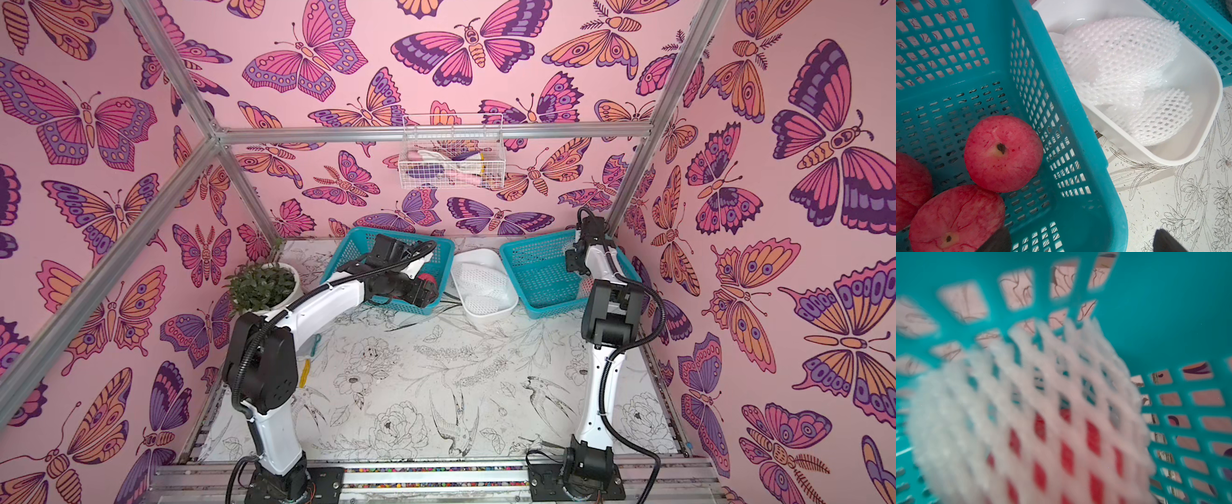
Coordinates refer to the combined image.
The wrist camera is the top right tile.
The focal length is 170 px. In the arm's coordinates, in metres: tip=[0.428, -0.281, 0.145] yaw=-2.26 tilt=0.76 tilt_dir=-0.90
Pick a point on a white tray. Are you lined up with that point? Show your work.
White tray: pixel (1179, 154)
Spot straight below the gripper: (1065, 216)
Gap right in the image ~ 0.127 m
Gap up in the image ~ 0.061 m
Image right, in the arm's axes = (cos(yaw), sin(yaw)) = (cos(-2.26), sin(-2.26)) = (-0.636, -0.772)
Image up, in the arm's axes = (-sin(yaw), cos(yaw)) = (0.772, -0.636)
Move = gap right * image right + gap up * image up = 0.127 * (-0.636, -0.772) + 0.061 * (0.772, -0.636) = (-0.034, -0.137) m
Goal = tip + move = (0.428, -0.281) + (-0.034, -0.137) = (0.394, -0.418) m
Length of the move = sqrt((-0.034)**2 + (-0.137)**2) = 0.141 m
Lined up (within 0.02 m)? 0.141 >= 0.02, so no
